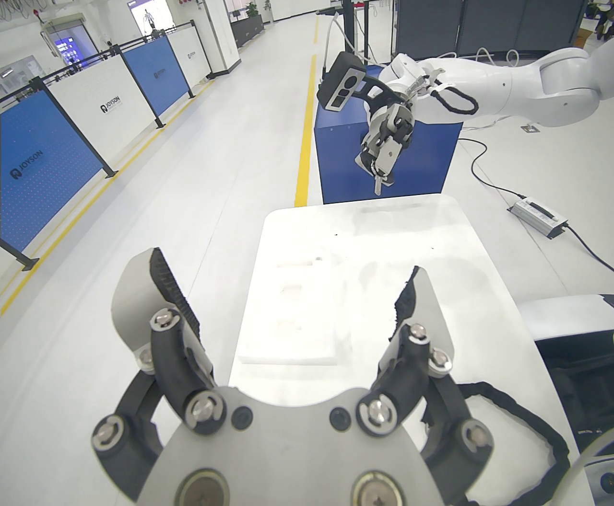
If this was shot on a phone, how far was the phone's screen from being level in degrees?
42 degrees
